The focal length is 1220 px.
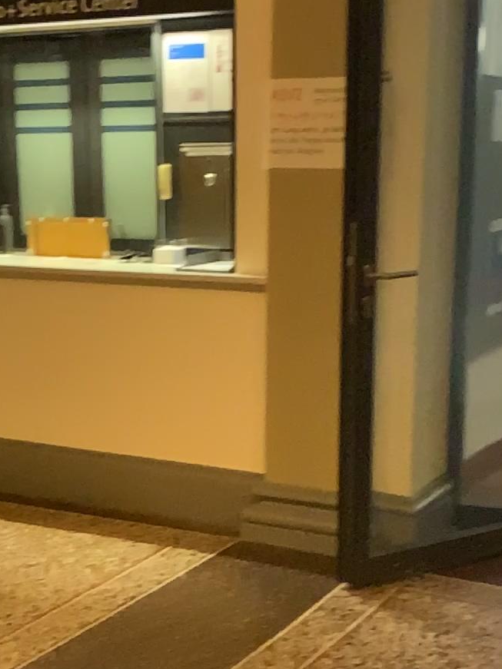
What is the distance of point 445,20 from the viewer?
13.7 ft

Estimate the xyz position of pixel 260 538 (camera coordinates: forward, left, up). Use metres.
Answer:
(4.51, -0.04, -0.76)

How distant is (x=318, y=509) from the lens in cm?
445

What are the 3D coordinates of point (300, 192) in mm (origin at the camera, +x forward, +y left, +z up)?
(4340, -174, 492)

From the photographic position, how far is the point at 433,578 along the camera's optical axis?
4.16 m

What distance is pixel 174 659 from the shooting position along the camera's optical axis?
11.4 ft

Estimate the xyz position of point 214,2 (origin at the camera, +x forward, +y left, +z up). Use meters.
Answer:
(4.69, 0.14, 1.24)

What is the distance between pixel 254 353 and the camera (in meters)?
4.59

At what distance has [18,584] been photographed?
4.06 m

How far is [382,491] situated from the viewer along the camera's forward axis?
4.40m

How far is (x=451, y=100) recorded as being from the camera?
428 centimetres

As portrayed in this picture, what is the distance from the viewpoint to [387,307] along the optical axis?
14.1ft
